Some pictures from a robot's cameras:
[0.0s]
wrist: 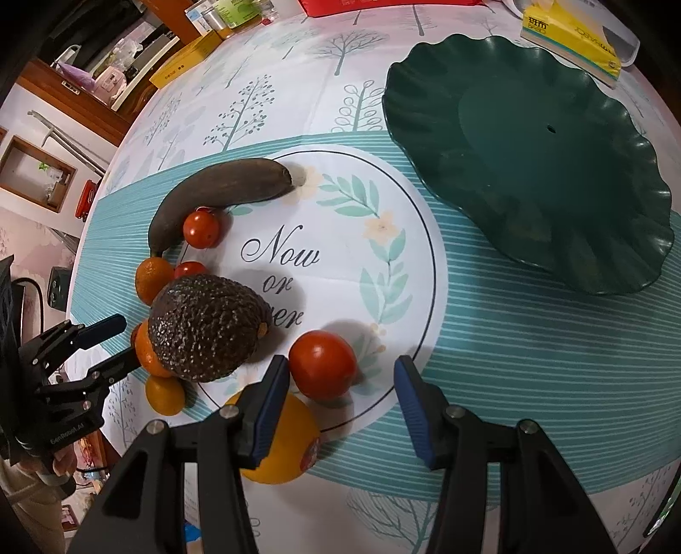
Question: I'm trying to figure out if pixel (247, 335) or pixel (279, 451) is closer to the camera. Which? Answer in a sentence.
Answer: That would be pixel (279, 451).

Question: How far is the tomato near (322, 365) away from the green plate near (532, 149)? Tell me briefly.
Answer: Roughly 181 millimeters in a straight line.

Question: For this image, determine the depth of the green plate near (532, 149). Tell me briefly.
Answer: 115 millimeters from the camera.

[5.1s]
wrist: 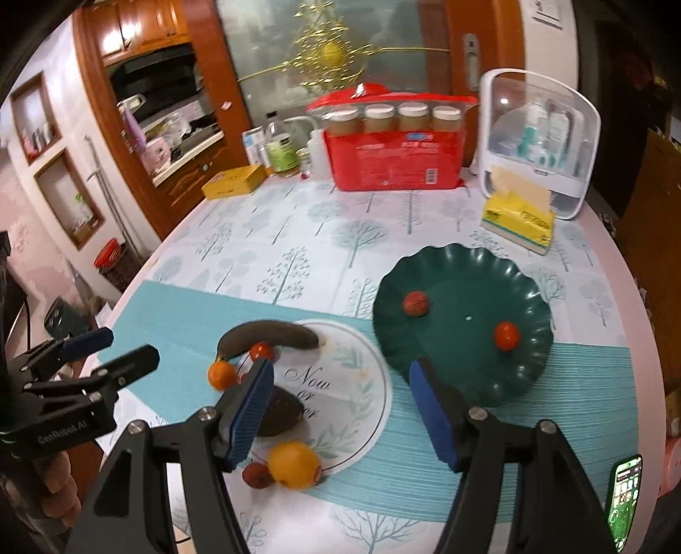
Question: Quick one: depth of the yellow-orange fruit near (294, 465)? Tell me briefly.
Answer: About 195 millimeters.

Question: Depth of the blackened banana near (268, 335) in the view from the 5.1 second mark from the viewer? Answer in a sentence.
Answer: It's 314 millimeters away.

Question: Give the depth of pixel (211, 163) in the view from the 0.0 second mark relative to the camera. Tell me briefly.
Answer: About 202 millimeters.

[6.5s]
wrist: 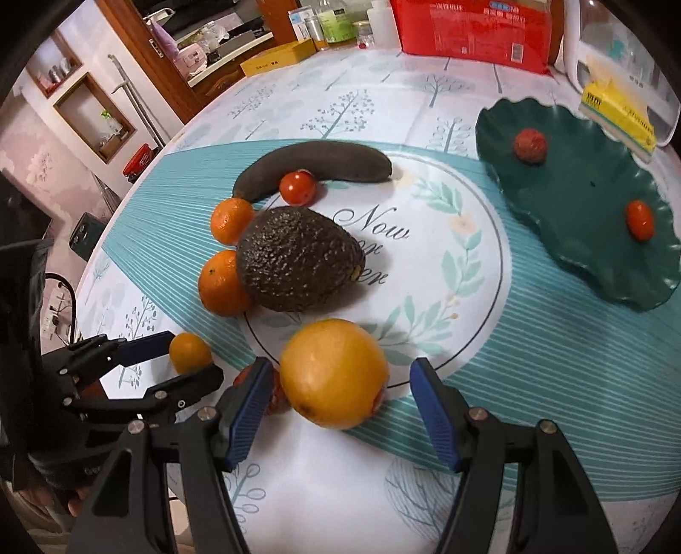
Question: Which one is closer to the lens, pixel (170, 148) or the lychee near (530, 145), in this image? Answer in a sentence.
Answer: The lychee near (530, 145) is closer.

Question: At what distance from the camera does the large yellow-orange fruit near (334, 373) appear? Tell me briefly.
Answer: Approximately 100 millimeters.

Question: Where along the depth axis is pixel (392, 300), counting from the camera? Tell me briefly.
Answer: 153 millimeters or so.

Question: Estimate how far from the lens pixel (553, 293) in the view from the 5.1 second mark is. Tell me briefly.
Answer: Close to 303 millimeters.

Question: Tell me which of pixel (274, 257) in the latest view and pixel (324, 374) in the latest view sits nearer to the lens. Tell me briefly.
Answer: pixel (324, 374) in the latest view

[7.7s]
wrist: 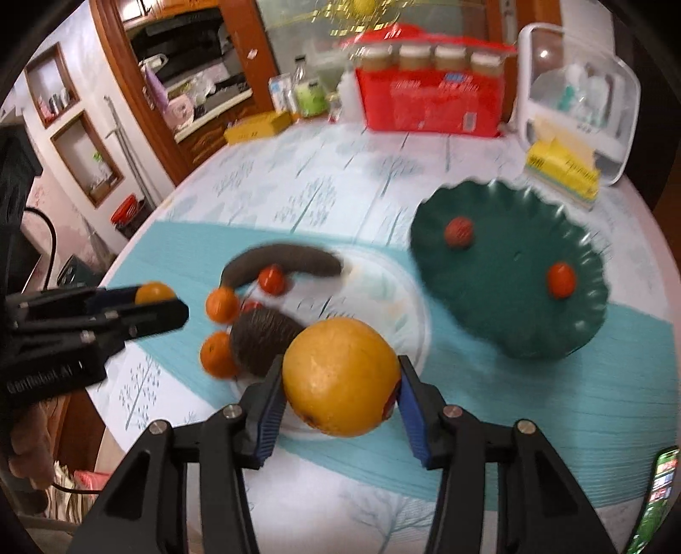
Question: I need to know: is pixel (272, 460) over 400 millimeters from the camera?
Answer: No.

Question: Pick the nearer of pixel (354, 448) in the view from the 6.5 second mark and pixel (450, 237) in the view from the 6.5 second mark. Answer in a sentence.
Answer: It's pixel (354, 448) in the view from the 6.5 second mark.

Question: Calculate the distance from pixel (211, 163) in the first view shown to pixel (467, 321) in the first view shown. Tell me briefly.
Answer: About 245 millimeters, straight-line.

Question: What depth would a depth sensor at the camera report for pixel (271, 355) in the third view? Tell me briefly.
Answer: 159 millimeters or so.

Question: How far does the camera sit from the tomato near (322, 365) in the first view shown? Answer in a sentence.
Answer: The tomato near (322, 365) in the first view shown sits about 108 millimeters away.

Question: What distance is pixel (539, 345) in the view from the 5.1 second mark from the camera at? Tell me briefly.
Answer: 241 millimeters or so.

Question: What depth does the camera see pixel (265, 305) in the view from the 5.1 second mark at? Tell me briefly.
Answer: 381 millimeters or so.

